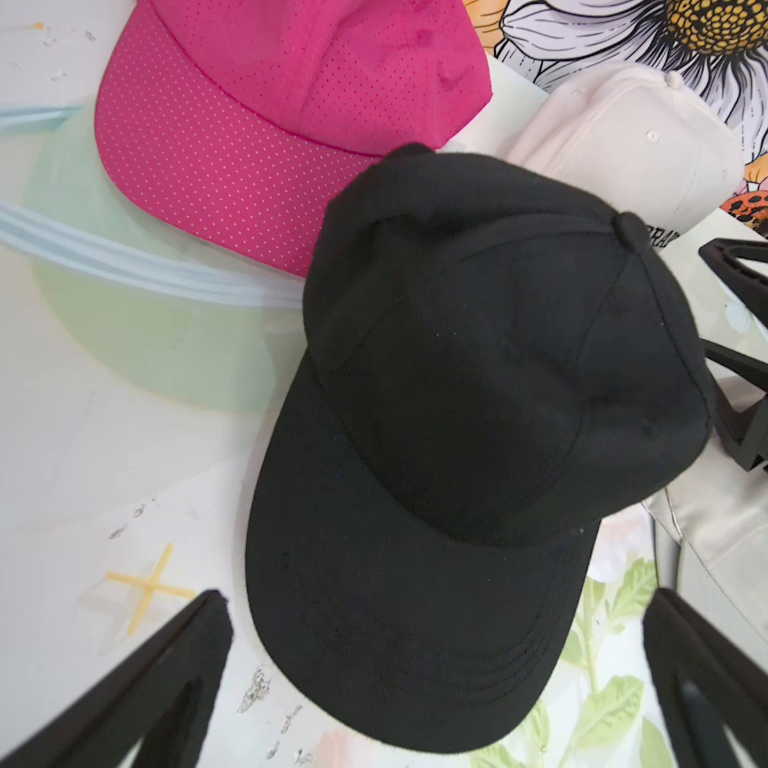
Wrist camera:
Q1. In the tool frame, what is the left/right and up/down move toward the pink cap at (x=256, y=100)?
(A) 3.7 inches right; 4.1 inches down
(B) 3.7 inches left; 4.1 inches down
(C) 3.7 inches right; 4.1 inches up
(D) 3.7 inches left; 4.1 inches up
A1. (D)

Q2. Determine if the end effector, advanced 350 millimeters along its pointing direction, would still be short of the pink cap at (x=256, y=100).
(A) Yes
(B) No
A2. (B)

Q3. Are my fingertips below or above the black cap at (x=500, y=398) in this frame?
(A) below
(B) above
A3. (A)

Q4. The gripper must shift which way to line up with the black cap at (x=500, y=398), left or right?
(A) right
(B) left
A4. (A)

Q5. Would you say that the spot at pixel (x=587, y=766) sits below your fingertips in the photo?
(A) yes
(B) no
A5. (A)

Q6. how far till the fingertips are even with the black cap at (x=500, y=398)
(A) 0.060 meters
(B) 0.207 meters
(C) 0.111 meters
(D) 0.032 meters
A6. (A)

